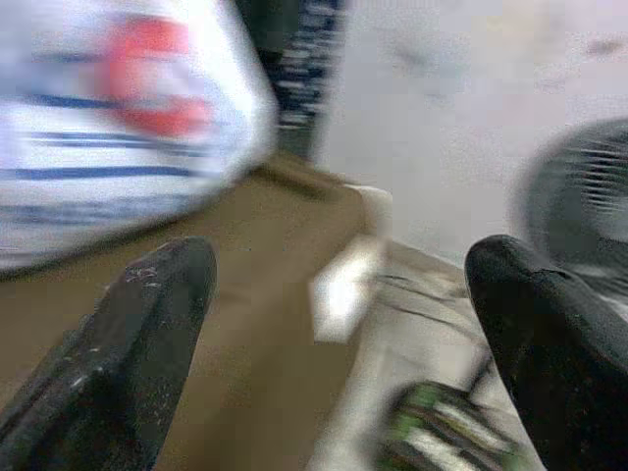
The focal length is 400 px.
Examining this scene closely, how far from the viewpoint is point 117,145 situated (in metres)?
0.253

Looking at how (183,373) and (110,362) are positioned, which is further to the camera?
(183,373)

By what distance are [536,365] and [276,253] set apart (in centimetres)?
25.2

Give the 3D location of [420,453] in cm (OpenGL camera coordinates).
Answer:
(20.0, -42.3, -76.5)

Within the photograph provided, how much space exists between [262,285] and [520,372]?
0.729 feet

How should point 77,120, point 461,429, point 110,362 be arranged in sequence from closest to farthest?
point 110,362
point 77,120
point 461,429

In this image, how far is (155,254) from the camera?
81 millimetres

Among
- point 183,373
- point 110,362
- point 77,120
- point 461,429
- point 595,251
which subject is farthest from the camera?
point 461,429

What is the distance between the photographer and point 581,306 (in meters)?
0.065

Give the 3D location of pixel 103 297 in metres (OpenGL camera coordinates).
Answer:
(-0.037, -0.011, -0.068)

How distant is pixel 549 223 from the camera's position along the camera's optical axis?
21.90 inches

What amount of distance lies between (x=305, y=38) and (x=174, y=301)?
3.344 feet

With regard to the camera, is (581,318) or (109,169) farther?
(109,169)

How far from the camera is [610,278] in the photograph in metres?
0.549

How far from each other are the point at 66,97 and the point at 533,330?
0.257m

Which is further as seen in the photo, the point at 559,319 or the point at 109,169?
the point at 109,169

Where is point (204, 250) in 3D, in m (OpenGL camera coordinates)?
(-0.027, -0.004, -0.094)

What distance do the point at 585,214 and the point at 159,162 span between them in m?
0.537

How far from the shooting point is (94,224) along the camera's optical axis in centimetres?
25.7

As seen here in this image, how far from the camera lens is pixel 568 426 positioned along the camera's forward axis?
0.211ft

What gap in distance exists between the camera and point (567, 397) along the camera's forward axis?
0.064 meters

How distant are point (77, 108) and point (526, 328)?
0.836 ft

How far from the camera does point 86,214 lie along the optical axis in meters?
0.252
